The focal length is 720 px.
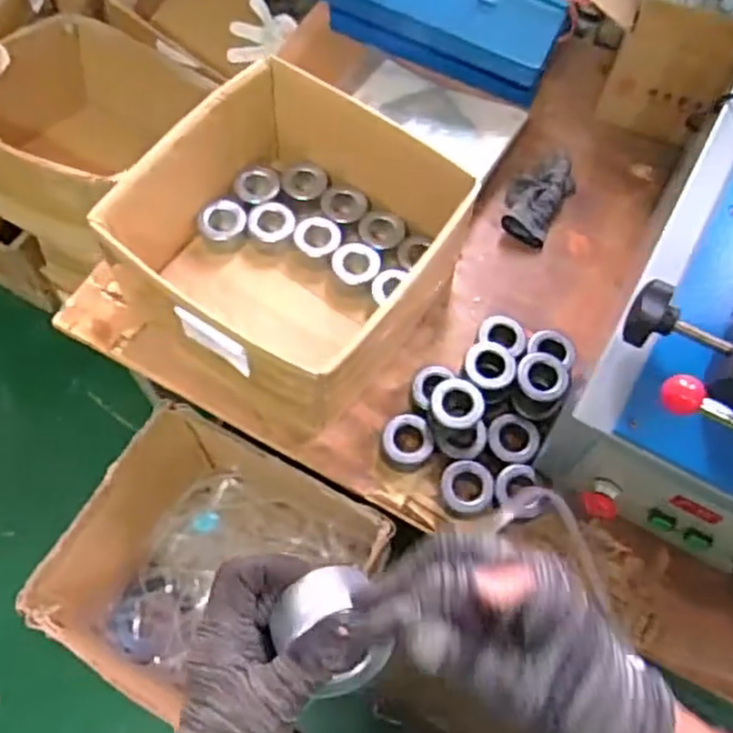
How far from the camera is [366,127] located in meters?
0.926

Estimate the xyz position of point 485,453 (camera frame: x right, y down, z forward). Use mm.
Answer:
(139, 101, 842)

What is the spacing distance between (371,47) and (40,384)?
3.085 feet

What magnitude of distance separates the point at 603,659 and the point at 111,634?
0.851 metres

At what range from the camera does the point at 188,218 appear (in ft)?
3.009

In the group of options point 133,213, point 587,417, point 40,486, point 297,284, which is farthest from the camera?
point 40,486

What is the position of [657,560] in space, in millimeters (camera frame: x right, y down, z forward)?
(330, 221, 820)

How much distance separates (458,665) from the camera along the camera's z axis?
30.1cm

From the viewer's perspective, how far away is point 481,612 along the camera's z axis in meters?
0.302

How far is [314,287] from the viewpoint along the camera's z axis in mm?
931

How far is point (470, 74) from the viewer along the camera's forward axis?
1.046 meters

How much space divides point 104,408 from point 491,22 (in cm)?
105.3

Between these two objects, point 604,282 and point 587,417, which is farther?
point 604,282

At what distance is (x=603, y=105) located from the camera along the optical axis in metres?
1.034

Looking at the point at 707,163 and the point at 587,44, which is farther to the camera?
the point at 587,44

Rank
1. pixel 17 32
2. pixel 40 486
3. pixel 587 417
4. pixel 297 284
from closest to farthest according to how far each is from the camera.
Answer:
pixel 587 417 → pixel 297 284 → pixel 17 32 → pixel 40 486

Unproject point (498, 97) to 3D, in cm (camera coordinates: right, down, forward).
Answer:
(19.6, -39.7, 106.6)

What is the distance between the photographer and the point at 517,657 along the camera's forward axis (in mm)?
298

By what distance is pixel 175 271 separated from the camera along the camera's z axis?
93.3 centimetres

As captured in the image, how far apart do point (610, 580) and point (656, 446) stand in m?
0.206

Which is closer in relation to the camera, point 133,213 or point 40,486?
point 133,213

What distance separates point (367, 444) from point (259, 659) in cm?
48.4

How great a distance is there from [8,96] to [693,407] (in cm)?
106.3
